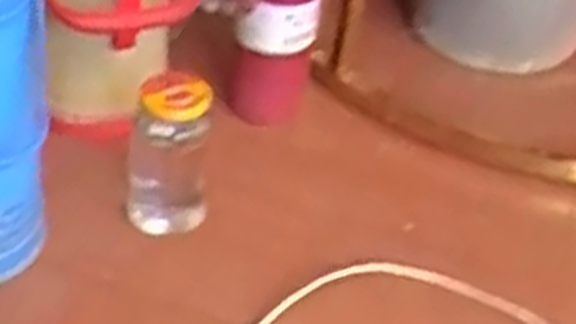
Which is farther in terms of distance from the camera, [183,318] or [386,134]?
[386,134]

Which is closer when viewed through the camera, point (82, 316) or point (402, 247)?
point (82, 316)

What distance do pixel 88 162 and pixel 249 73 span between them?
20.5cm

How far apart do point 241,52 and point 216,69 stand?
5.3 centimetres

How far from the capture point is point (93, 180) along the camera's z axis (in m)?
1.140

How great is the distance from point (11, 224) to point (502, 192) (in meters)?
0.508

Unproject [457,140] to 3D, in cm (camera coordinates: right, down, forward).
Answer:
(17.7, -2.2, 122.7)

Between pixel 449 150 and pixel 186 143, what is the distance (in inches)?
12.82

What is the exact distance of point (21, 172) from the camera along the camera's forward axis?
3.155 feet

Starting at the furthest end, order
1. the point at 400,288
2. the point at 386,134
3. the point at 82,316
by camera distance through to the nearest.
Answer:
the point at 386,134
the point at 400,288
the point at 82,316

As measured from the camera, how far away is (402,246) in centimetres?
113.1

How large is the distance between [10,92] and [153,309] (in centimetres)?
23.2

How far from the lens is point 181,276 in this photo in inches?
41.04

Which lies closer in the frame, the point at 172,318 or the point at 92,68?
the point at 172,318

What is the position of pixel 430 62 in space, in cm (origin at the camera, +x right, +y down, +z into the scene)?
(17.7, -12.5, 145.6)

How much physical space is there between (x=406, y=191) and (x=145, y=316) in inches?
14.40

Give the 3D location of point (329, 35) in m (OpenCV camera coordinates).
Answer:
(0.045, -0.137, 1.258)

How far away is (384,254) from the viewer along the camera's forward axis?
1150 mm

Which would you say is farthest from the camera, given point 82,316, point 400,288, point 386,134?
point 386,134

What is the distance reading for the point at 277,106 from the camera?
1.288 metres

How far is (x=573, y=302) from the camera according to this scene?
3.936 feet

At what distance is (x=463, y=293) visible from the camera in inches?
43.23

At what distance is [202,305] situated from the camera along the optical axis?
1.019 meters
